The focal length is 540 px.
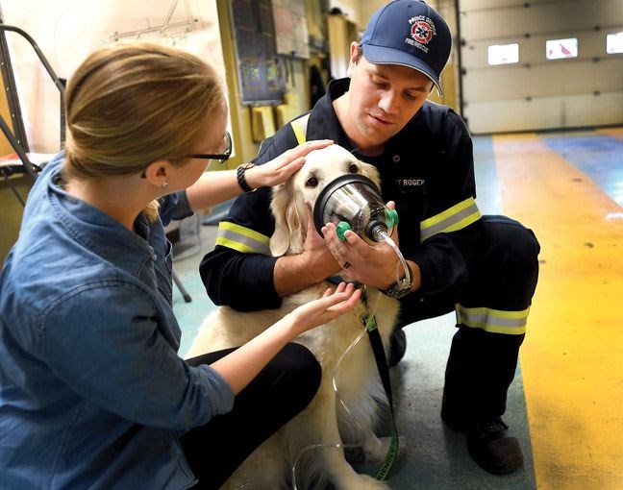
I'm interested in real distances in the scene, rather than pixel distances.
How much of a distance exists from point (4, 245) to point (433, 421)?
9.63 feet

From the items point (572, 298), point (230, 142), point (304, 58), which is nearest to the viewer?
point (230, 142)

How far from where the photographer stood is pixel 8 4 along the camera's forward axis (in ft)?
11.6

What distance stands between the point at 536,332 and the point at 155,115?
2.10 metres

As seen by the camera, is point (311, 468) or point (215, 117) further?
point (311, 468)

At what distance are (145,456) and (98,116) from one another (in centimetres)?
64

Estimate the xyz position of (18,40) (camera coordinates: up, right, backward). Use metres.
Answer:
(1.33, -1.91, -3.50)

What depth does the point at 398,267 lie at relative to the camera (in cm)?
142

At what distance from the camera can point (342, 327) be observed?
1542 millimetres

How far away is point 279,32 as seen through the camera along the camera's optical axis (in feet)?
23.0

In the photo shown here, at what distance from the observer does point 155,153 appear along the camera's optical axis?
36.5 inches

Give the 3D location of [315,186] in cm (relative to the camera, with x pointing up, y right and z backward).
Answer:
(16, 1, -144)

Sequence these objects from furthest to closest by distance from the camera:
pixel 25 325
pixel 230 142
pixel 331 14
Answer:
pixel 331 14 > pixel 230 142 > pixel 25 325

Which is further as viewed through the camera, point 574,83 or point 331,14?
point 574,83

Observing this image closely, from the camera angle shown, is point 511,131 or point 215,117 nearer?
point 215,117

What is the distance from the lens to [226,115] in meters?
1.07

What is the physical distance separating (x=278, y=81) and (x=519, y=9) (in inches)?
301

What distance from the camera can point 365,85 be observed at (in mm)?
1556

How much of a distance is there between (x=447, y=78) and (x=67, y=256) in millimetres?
11477

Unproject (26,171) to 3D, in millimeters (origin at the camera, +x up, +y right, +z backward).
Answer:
(413, -1599, -3012)

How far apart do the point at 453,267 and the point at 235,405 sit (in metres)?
0.74

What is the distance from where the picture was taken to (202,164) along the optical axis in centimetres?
105

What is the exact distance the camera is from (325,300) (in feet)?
3.92
